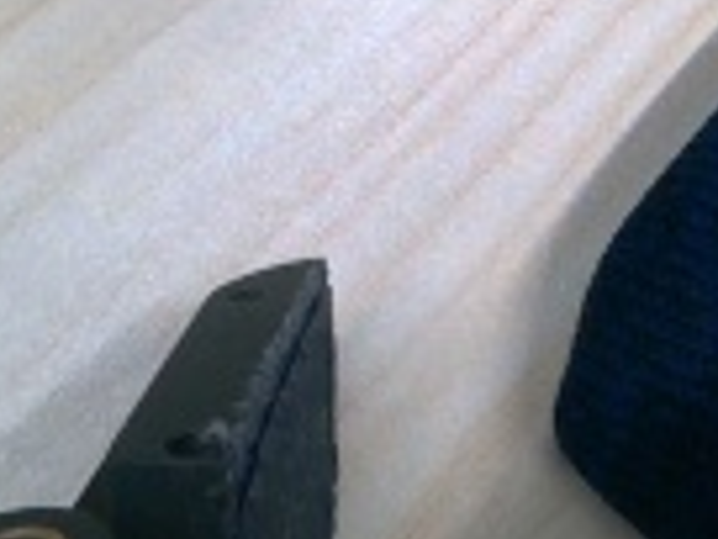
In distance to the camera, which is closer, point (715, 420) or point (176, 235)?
point (715, 420)

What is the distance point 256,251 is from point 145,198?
13 millimetres

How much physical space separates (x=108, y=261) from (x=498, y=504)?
1.80 inches

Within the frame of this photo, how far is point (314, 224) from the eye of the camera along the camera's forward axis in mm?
119

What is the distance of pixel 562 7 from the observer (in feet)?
0.417

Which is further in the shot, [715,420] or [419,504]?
[419,504]

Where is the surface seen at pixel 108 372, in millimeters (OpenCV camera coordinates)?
(-24, 10, 115)

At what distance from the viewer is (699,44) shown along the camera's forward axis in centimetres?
12.6

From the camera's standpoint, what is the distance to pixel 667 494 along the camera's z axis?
0.348 ft

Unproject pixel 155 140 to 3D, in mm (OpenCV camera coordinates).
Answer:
(-20, -13, 122)

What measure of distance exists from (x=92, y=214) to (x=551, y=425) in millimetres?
51

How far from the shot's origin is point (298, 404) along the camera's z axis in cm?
8.5

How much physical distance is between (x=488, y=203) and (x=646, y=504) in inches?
1.38

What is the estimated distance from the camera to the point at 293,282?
93mm

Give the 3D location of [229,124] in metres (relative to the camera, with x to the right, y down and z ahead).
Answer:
(-0.013, -0.015, 0.122)

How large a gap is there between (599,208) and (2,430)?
6.3cm

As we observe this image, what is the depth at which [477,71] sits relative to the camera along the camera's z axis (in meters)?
0.125

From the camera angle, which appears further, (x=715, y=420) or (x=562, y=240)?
(x=562, y=240)

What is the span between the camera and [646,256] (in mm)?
93

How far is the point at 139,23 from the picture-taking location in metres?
0.126

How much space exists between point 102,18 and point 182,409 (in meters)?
0.063
